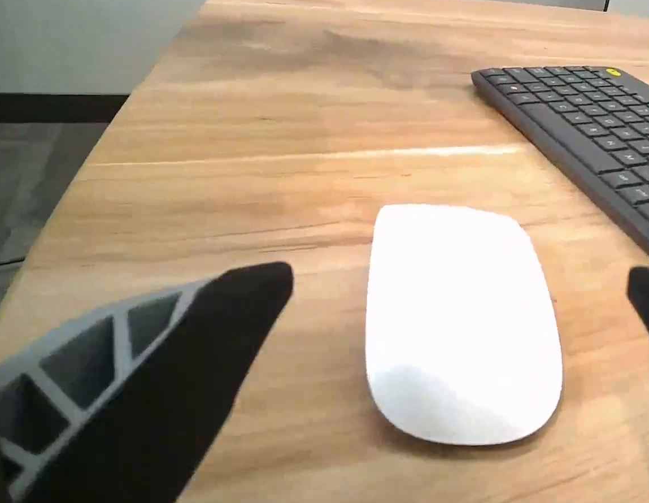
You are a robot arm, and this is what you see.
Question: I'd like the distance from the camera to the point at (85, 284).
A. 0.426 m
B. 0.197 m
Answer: B

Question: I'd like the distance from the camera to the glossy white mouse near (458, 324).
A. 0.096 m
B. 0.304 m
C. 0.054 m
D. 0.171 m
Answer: D

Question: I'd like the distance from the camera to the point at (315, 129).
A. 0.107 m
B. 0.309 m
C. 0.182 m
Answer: B

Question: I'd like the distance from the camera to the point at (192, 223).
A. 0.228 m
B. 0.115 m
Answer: A

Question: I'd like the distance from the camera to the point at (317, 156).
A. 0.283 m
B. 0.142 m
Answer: A

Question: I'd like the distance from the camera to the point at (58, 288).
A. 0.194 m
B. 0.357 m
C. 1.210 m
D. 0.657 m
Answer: A

